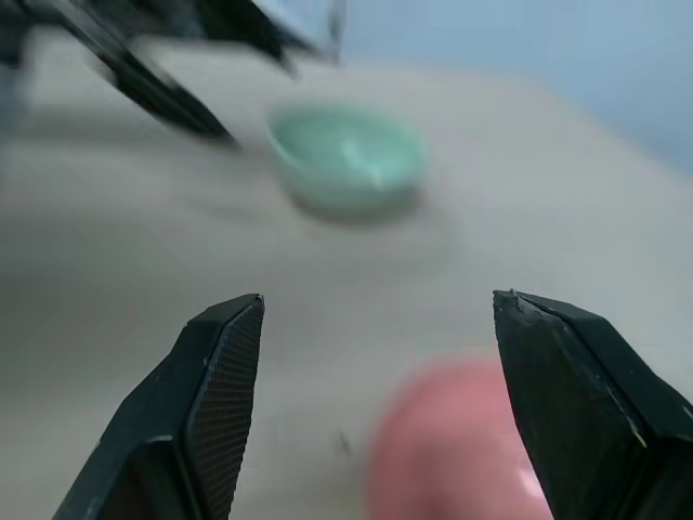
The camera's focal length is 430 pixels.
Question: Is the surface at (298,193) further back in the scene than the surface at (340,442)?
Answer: yes

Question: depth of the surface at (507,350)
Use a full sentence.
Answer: The estimated depth of the surface at (507,350) from the camera is 94mm.

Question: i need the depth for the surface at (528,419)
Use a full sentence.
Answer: The surface at (528,419) appears at a camera distance of 80mm.

